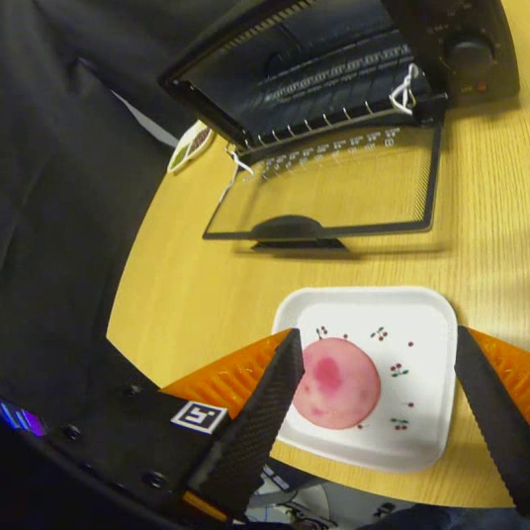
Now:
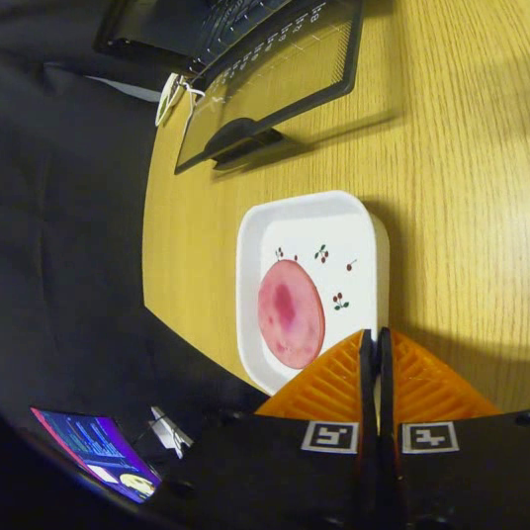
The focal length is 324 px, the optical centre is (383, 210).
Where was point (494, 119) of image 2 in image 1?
[522, 270]
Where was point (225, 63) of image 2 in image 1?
[283, 150]
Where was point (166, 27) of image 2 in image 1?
[224, 83]
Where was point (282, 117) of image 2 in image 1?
[351, 232]
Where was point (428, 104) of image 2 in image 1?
[471, 245]
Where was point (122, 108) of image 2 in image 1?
[129, 135]
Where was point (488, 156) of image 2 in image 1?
[513, 293]
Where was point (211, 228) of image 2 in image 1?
[220, 298]
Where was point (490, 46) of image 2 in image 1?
[528, 206]
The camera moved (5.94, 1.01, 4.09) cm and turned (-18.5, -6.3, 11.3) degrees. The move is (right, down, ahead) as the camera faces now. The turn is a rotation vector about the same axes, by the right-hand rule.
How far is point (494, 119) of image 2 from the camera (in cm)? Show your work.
In image 1: (522, 270)
Lens distortion: too large to triangulate
Estimated depth ≈ 15.0 cm
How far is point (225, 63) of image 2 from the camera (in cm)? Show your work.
In image 1: (283, 150)
Lens distortion: too large to triangulate
Estimated depth ≈ 25.6 cm
